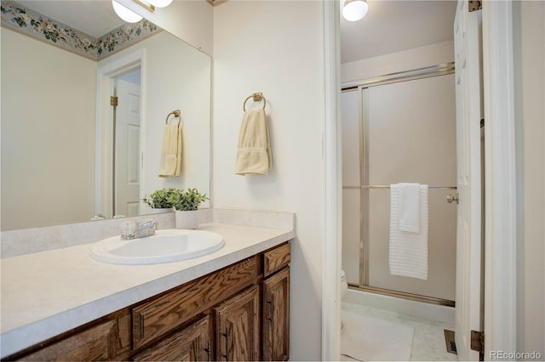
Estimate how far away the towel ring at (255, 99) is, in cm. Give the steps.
Opposite edges: (243, 102), (266, 102)
Actual size ≈ 13.5 cm
Size in the image = 266 - 243 = 23 px
Focal length ≈ 250 px
Depth = focal length × actual size / size in the image = 250 × 13.5 / 23 = 146.7 cm
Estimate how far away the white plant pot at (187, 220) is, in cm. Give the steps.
Opposite edges: (175, 219), (198, 219)
Actual size ≈ 12.3 cm
Size in the image = 198 - 175 = 23 px
Depth = focal length × actual size / size in the image = 250 × 12.3 / 23 = 133.7 cm
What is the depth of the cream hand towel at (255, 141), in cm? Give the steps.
Opposite edges: (253, 109), (253, 174)
Actual size ≈ 36.1 cm
Size in the image = 174 - 109 = 65 px
Depth = focal length × actual size / size in the image = 250 × 36.1 / 65 = 138.8 cm
